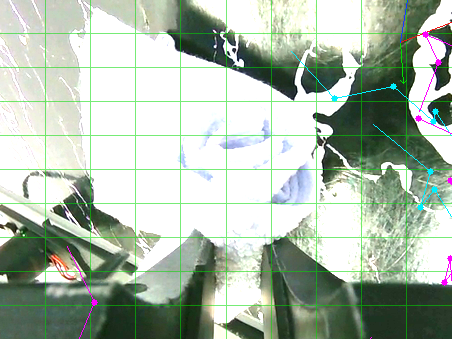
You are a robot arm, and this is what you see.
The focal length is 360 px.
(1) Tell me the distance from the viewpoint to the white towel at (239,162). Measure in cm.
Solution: The depth of the white towel at (239,162) is 10.7cm.
